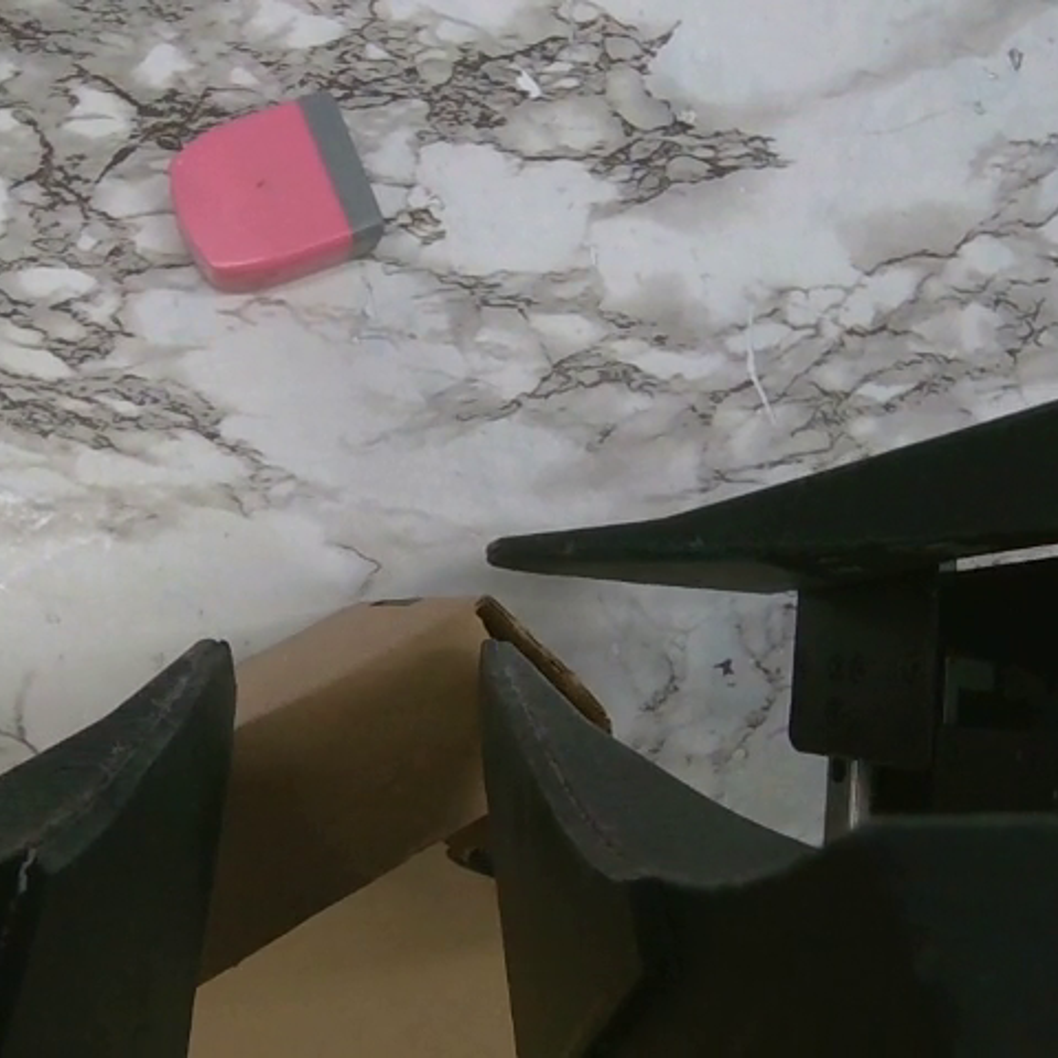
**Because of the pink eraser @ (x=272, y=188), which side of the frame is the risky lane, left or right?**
Left.

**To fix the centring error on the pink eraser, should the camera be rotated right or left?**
Left.

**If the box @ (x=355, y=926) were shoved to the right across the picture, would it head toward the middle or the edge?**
The middle.

